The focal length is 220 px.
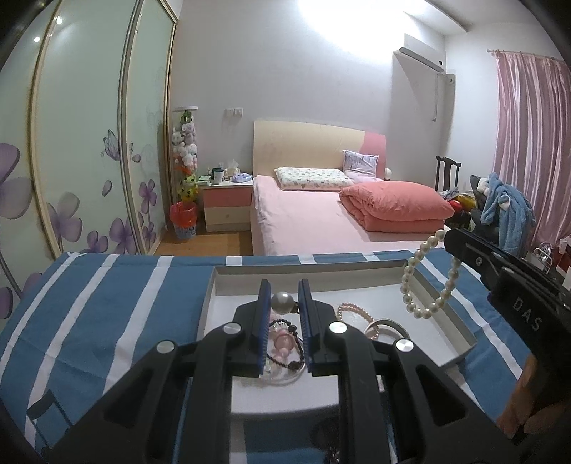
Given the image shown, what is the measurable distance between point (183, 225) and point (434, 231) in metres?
1.987

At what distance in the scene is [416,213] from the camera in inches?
45.47

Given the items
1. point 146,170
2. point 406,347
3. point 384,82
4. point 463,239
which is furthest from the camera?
point 384,82

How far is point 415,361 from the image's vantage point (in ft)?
0.167

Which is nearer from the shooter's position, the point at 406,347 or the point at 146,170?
the point at 406,347

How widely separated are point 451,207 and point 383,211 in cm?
59.3

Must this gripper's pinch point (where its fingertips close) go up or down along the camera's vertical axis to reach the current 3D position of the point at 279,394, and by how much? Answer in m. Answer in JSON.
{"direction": "down", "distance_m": 0.123}

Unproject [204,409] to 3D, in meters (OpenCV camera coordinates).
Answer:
(-0.020, 0.043, 0.038)

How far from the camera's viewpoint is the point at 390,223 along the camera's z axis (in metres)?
1.190

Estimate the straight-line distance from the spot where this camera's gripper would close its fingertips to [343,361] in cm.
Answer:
7.4

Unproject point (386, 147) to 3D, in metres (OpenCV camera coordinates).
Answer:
(1.200, -1.010, 2.254)

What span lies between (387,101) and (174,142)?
91.29 inches

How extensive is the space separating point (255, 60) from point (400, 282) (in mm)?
2257

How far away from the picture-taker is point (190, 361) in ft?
0.188

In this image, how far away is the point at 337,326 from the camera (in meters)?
0.074

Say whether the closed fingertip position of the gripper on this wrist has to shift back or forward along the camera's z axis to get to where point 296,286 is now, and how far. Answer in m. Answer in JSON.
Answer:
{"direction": "forward", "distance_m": 0.185}

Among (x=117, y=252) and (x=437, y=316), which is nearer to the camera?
(x=437, y=316)

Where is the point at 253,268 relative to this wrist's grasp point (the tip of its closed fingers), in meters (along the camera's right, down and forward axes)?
(-0.044, 0.017, 0.180)

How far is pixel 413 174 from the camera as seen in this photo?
2.464 m

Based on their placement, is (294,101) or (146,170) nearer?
(146,170)

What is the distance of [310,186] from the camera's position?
5.899 feet

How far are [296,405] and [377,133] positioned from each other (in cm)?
260.2

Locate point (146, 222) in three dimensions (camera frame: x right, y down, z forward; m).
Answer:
(-1.105, -0.085, 1.504)

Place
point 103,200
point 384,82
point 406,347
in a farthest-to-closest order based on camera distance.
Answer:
point 384,82 > point 103,200 > point 406,347

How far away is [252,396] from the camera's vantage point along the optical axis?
0.549 ft

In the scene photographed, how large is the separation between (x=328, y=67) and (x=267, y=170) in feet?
4.283

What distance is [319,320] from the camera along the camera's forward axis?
0.266 ft
